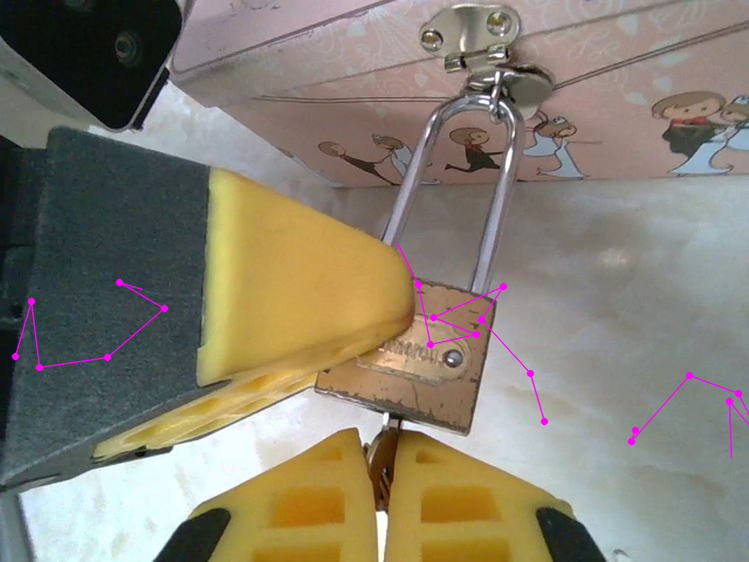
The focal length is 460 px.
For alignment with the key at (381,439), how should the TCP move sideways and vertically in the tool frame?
0.001 m right / 0.009 m up

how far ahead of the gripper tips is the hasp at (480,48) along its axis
roughly 0.043 m

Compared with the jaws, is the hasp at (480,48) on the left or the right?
right

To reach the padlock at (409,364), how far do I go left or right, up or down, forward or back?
0.006 m right / 0.024 m up / 0.000 m back

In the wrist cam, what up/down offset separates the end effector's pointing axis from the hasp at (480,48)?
0.076 m up

